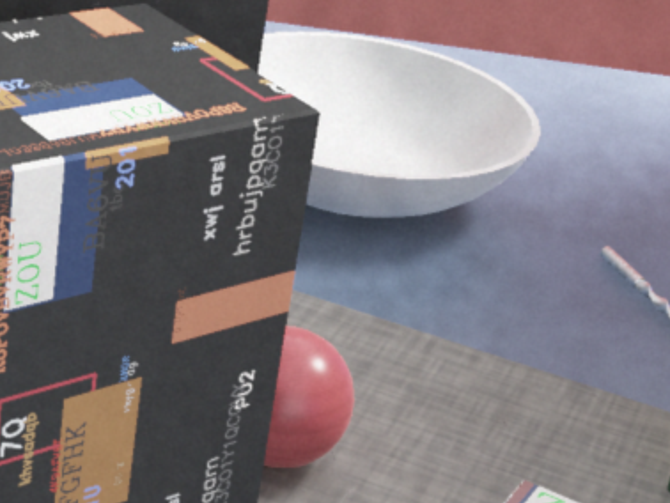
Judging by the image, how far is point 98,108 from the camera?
0.318 metres

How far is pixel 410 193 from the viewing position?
0.643 metres

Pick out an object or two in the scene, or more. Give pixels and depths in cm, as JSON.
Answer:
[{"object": "bowl", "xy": [399, 123], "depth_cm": 75.0}]

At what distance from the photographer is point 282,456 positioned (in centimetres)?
50.0

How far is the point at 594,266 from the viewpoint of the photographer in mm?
676

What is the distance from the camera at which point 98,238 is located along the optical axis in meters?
0.311

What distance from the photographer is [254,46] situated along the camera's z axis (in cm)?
42.3

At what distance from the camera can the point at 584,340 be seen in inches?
24.47

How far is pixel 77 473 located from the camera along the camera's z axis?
1.101ft
